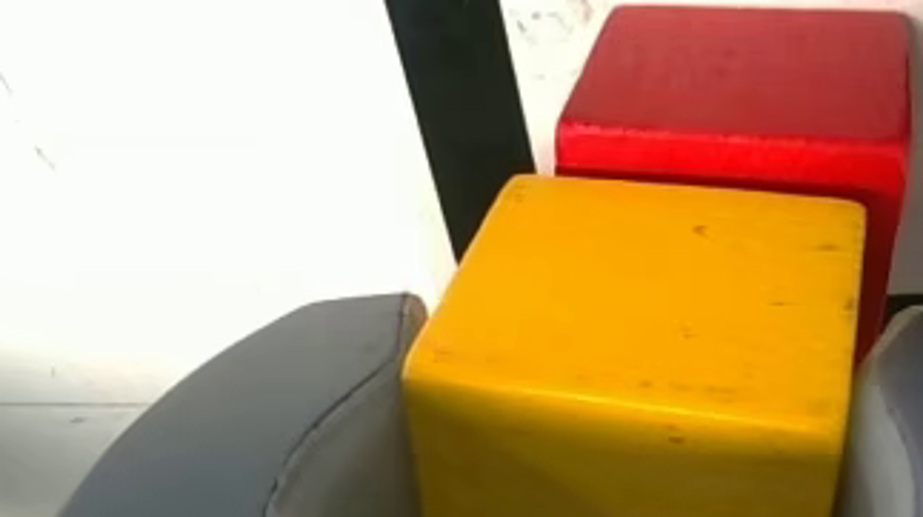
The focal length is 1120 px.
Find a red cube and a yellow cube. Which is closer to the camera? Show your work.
Red cube: pixel (787, 101), depth: about 13.2 cm
Yellow cube: pixel (627, 378), depth: about 9.9 cm
Depths: 9.9 < 13.2
Closer to the camera: yellow cube
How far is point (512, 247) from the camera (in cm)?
11.5
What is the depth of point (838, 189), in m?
0.125
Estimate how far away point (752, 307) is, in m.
0.105
